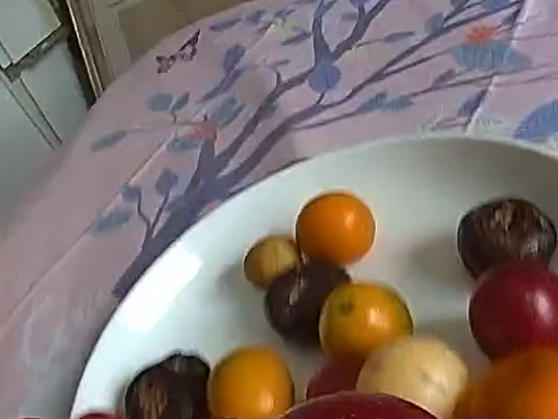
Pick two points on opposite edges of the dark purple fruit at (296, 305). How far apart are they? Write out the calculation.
True span ≈ 3.7 cm
Edges: (282, 335), (319, 261)
Apparent span = √((319 − 282)² + (335 − 261)²) = 83 px
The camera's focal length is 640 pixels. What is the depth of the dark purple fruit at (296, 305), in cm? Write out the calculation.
Distance from the camera = focal length × true span ÷ apparent span = 640 × 3.7 ÷ 83 = 28.5 cm
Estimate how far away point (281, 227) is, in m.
0.332
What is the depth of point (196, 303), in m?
0.321
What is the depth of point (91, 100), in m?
1.536
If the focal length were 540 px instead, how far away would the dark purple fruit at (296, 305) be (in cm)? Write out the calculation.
Distance from the camera = focal length × true span ÷ apparent span = 540 × 3.7 ÷ 83 = 24.1 cm
